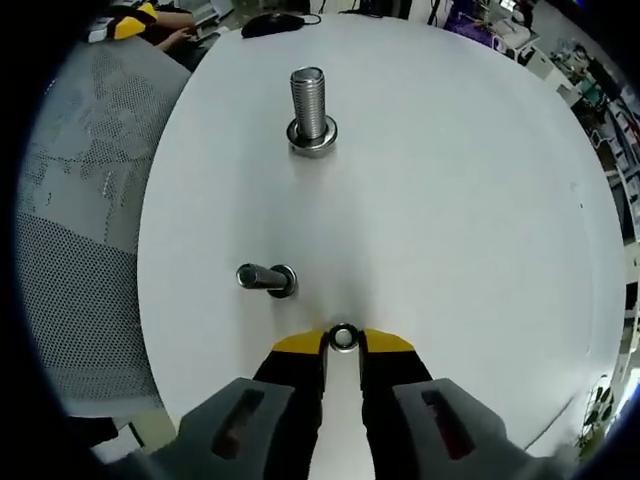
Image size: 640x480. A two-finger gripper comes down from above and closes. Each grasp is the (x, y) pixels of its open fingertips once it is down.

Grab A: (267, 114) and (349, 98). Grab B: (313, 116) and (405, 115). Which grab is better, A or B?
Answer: A

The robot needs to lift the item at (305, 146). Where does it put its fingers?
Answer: [[265, 113], [357, 110]]

